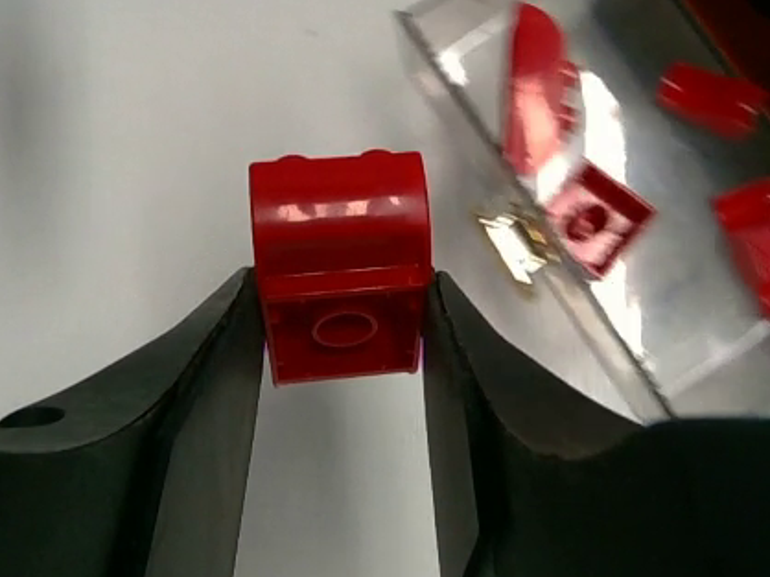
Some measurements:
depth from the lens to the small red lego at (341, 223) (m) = 0.13
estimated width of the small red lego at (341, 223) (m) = 0.03
